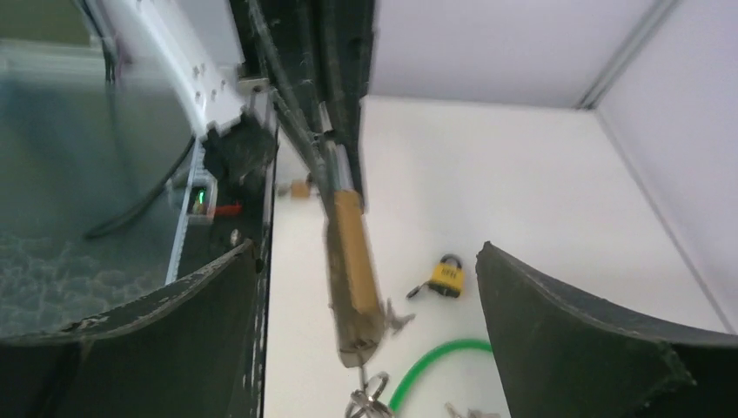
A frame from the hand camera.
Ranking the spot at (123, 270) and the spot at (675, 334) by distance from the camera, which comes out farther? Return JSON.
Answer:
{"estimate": "spot at (123, 270)"}
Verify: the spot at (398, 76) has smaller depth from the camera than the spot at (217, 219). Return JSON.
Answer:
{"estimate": false}
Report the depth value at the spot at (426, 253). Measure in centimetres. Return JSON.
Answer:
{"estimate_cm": 58.0}
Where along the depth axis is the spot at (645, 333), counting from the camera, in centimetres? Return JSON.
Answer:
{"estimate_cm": 6.6}
